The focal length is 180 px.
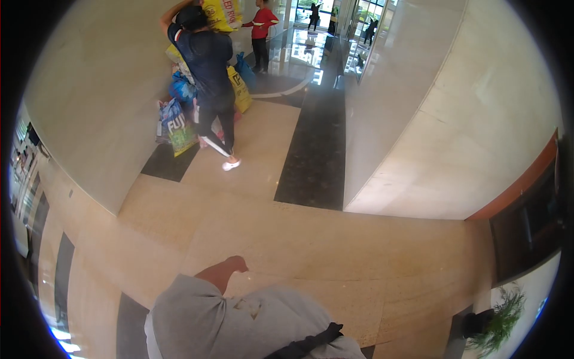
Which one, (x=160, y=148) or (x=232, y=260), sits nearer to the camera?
(x=232, y=260)

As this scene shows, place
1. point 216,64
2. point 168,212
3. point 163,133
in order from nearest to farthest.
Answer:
point 216,64
point 168,212
point 163,133

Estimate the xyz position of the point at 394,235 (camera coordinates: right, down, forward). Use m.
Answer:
(0.961, 0.503, 1.462)

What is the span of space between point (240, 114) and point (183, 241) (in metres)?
1.534

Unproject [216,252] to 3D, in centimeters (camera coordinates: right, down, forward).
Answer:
(-61.8, 59.3, 135.5)

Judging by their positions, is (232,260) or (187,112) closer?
(232,260)

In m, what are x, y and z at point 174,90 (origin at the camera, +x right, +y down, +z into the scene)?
(-1.252, -0.975, 1.509)

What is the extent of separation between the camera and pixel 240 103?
2.030m

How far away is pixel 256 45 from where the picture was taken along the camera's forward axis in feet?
7.706

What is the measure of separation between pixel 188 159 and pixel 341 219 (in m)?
1.623

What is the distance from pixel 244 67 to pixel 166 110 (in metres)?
1.279

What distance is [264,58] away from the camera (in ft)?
8.194

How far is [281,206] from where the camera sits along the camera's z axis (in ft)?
5.159

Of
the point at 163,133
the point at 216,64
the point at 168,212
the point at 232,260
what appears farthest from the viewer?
the point at 163,133

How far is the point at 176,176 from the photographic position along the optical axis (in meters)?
1.596

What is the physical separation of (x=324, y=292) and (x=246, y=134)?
1726 mm

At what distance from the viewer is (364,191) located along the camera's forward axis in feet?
4.253

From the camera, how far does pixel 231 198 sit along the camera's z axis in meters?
1.559

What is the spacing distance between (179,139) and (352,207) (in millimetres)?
1797

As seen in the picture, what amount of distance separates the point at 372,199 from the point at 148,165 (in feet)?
7.462

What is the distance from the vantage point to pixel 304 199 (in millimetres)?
1639

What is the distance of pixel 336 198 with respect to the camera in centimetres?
167.2
